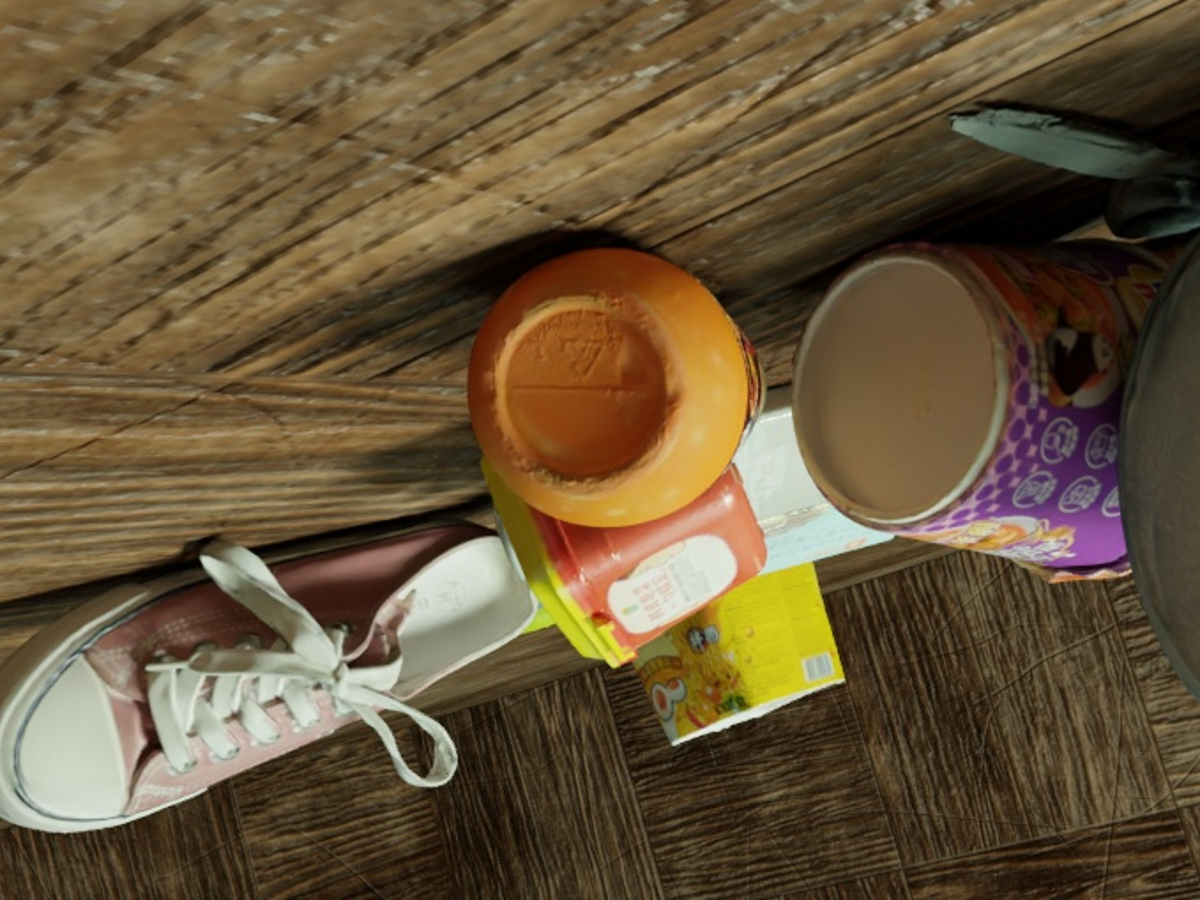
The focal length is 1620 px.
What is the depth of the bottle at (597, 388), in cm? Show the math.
Edges: (467, 386), (761, 386)
Physical size ≈ 7.9 cm
Apparent size = 761 - 467 = 294 px
Distance from the camera = focal length × physical size / apparent size = 1620 × 7.9 / 294 = 43.5 cm
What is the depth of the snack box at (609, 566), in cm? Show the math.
Edges: (510, 546), (766, 546)
Physical size ≈ 9.1 cm
Apparent size = 766 - 510 = 256 px
Distance from the camera = focal length × physical size / apparent size = 1620 × 9.1 / 256 = 57.6 cm
